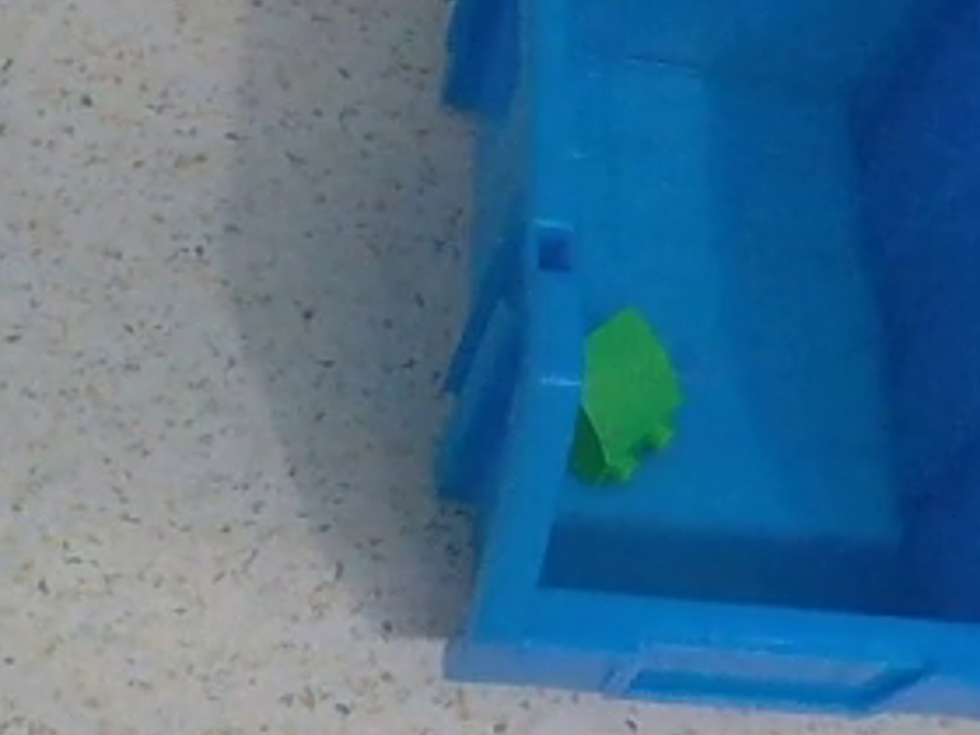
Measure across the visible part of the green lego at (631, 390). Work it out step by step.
Real span ≈ 4.6 cm
Edges: (619, 481), (641, 315)
Apparent span = sqrt((641 - 619)^2 + (481 - 315)^2) = 167 px
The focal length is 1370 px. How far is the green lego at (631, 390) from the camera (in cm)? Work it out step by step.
Distance = focal length * real span / apparent span = 1370 * 4.6 / 167 = 37.7 cm
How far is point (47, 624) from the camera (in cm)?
34.7
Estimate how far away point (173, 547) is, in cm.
36.0
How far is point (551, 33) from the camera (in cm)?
30.1
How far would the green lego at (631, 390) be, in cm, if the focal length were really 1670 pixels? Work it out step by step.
Distance = focal length * real span / apparent span = 1670 * 4.6 / 167 = 46.0 cm
